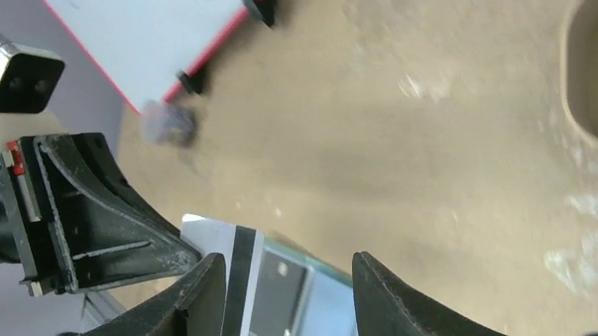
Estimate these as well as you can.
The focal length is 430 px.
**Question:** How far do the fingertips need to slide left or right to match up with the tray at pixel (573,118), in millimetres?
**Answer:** 142 mm to the right

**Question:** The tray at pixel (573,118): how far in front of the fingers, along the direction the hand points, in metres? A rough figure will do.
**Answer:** 0.09 m

